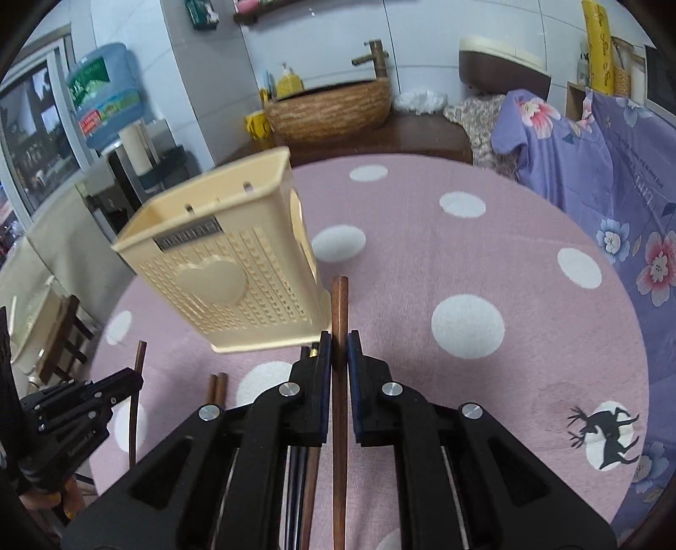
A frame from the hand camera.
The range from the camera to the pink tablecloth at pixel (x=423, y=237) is 30.4cm.
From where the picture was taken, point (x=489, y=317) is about 21.1cm away.
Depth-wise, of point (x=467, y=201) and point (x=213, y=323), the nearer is point (x=213, y=323).
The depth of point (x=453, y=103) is 73.0cm.
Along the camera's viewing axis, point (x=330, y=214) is 37.9cm out.
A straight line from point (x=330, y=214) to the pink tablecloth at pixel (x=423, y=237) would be 14.4cm long.
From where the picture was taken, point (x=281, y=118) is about 58.8cm away.
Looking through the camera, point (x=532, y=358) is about 17.0cm away.
